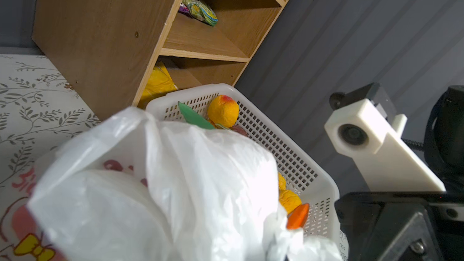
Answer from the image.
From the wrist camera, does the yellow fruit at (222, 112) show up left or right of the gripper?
left

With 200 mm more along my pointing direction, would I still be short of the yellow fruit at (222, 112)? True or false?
true

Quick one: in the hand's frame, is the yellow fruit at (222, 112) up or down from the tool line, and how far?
down 86 mm

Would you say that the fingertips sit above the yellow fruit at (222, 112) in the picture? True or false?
false

